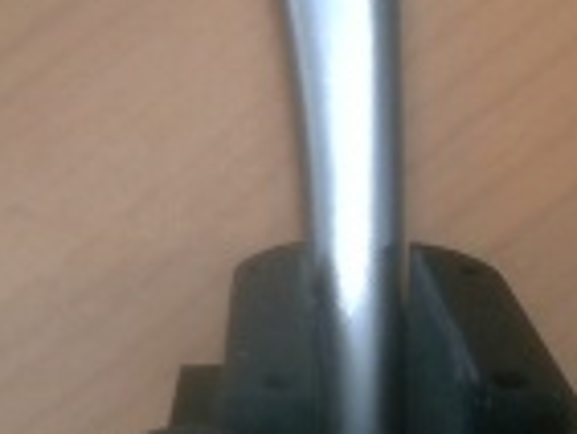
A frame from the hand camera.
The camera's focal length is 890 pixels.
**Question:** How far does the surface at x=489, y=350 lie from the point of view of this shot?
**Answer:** Around 7.8 centimetres.

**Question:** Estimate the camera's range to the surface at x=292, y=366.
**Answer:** Around 7.6 centimetres.

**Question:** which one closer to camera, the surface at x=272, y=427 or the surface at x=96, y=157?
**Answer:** The surface at x=272, y=427.

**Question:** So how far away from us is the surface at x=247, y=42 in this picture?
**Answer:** Around 11.9 centimetres.

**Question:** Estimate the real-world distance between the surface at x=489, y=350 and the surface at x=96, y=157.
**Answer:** Around 5.9 centimetres.

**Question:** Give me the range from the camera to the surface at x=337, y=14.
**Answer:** Around 10.1 centimetres.

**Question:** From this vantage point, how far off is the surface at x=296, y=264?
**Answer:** Around 9.3 centimetres.

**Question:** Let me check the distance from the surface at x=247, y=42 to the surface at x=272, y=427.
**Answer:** Around 6.1 centimetres.

